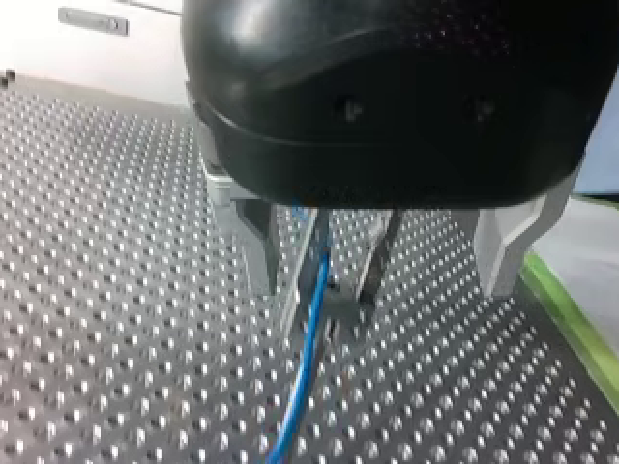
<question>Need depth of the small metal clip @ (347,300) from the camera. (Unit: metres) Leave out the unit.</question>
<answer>0.205</answer>
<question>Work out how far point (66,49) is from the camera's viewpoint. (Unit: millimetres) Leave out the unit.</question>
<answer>998</answer>
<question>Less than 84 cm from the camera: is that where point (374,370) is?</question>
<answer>Yes</answer>
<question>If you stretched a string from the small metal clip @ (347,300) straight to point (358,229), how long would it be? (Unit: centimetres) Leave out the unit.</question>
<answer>34.8</answer>
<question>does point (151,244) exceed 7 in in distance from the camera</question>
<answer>Yes</answer>
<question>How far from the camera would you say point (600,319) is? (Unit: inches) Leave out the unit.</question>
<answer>20.3</answer>
